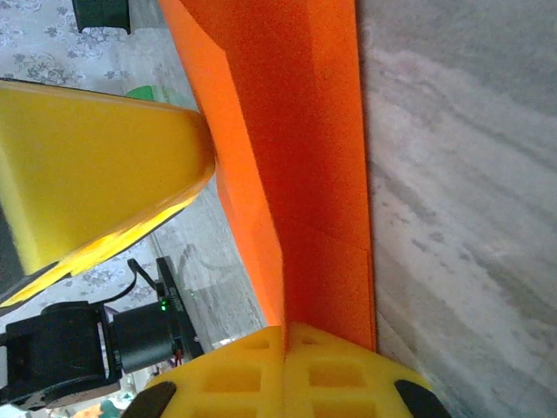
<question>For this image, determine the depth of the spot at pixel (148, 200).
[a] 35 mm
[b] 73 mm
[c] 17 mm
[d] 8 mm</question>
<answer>[b] 73 mm</answer>
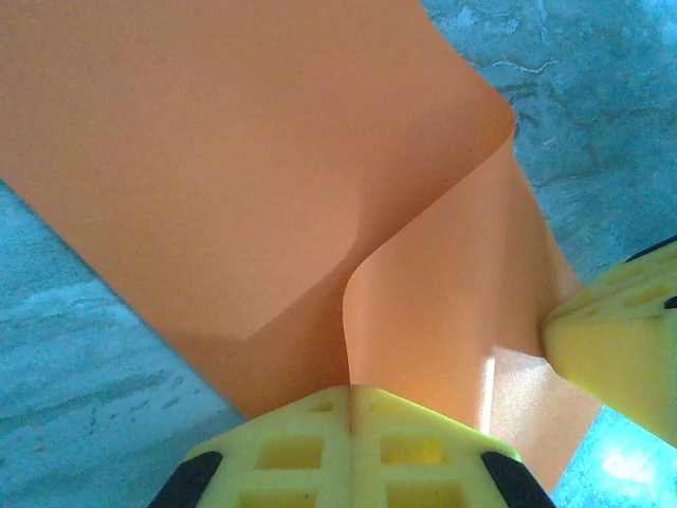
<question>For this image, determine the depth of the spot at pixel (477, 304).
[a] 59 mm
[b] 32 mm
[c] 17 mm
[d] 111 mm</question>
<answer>[d] 111 mm</answer>
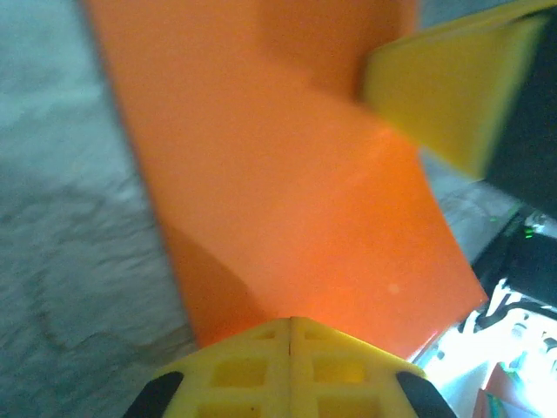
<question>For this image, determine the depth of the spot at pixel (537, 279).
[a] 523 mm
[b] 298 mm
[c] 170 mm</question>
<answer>[b] 298 mm</answer>
